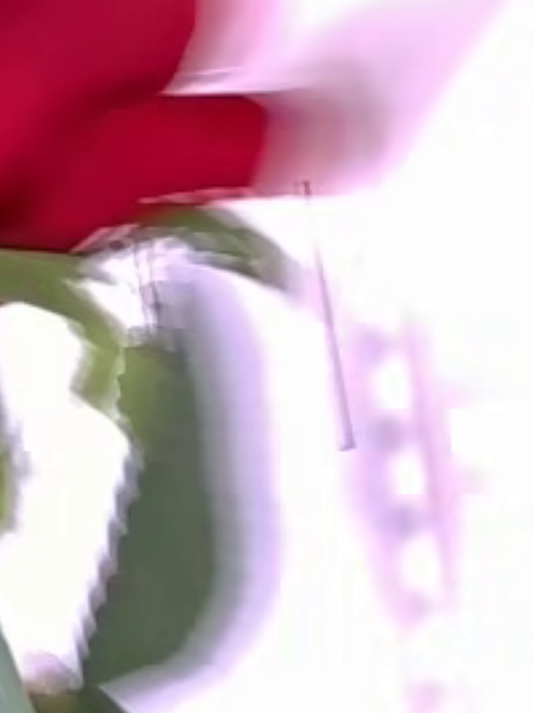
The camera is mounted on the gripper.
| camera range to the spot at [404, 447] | 11.6 in |
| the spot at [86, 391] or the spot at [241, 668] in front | the spot at [86, 391] |
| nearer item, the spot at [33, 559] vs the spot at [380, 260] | the spot at [33, 559] |
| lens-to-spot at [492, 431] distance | 11.4 in |
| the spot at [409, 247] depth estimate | 11.8 in |
